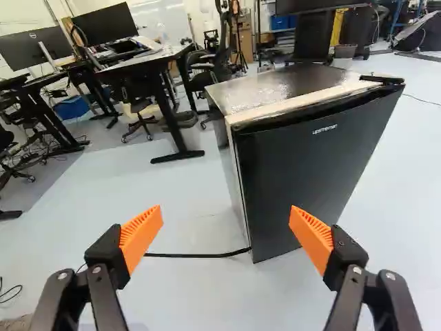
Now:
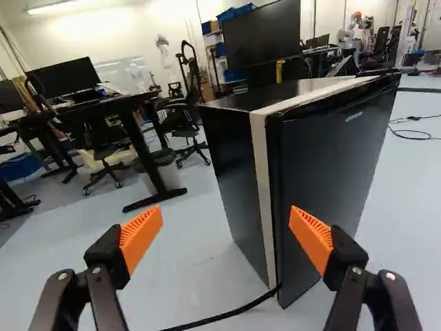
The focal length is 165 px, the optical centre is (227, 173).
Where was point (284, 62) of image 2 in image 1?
[347, 10]
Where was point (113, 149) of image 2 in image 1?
[146, 104]
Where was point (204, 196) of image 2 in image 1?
[217, 162]
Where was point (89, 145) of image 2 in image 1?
[125, 98]
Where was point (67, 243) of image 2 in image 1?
[109, 180]
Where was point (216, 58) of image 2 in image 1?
[261, 1]
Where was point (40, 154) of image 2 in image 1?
[88, 98]
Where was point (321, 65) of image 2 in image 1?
[397, 18]
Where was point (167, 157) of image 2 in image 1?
[189, 120]
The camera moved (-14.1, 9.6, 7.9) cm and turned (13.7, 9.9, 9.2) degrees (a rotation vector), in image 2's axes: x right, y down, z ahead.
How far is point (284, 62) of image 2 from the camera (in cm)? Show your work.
Same point in image 1: (347, 10)
Lens distortion: too large to triangulate
Estimated depth ≈ 395.4 cm
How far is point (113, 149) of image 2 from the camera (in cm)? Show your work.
Same point in image 1: (146, 104)
Lens distortion: small
Without the rotation = (146, 104) rotated by (-13.7, -9.9, -9.2) degrees = (106, 158)
Disparity in y = 158 − 149 = 9 px, too small to triangulate
Estimated depth ≈ 180.3 cm
